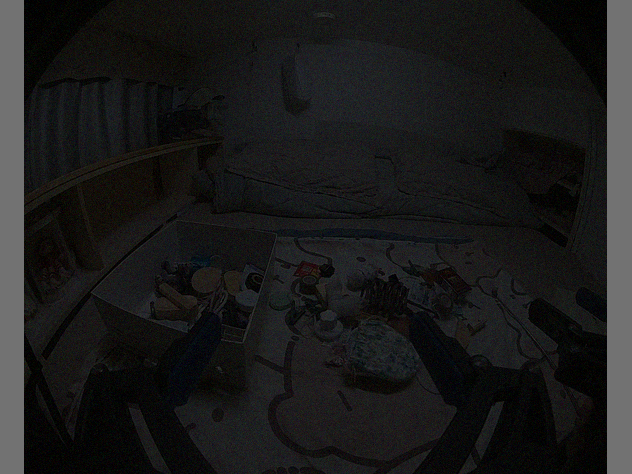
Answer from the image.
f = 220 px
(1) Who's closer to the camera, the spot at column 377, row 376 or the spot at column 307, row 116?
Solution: the spot at column 377, row 376
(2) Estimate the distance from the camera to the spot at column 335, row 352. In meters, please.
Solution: 0.322m
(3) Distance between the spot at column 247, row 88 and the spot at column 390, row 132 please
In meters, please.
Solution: 0.888m
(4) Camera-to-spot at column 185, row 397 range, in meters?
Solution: 0.064m
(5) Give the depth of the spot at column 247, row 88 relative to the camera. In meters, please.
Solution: 1.024m
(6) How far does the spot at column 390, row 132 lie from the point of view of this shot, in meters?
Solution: 1.141m
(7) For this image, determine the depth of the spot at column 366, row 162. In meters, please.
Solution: 1.010m
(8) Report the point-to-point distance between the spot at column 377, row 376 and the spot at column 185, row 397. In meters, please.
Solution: 0.266m
